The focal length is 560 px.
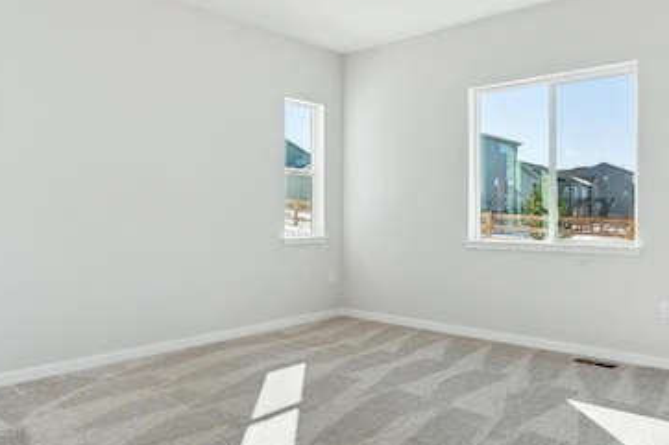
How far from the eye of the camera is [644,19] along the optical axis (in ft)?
13.1

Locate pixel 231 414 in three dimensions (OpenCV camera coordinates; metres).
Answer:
(-0.57, 1.07, 3.22)

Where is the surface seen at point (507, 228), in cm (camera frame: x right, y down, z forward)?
(156, 5, 498)

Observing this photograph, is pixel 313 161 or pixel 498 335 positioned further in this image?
pixel 313 161

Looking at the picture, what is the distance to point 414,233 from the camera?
5.51 m

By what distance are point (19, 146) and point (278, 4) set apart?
7.40 ft

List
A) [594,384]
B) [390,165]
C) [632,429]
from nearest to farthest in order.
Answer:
1. [632,429]
2. [594,384]
3. [390,165]

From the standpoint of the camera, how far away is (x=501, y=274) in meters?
4.87

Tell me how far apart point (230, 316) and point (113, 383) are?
1.41m

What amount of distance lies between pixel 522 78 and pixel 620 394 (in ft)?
8.62

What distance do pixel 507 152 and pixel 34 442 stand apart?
4.08m

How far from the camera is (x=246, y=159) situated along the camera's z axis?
5.19 metres

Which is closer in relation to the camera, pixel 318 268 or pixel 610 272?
pixel 610 272

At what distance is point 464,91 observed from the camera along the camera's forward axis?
5118 mm

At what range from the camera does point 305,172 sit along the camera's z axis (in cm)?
586

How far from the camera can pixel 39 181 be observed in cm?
393

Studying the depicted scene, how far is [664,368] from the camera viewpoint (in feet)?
13.0

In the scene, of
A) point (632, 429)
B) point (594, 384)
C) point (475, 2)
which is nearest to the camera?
point (632, 429)

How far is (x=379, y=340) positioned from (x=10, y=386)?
9.03ft

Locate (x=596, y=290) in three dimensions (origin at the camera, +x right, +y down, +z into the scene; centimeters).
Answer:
(204, 53, 429)

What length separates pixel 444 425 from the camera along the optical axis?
9.88 ft

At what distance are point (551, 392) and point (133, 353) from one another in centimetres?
303
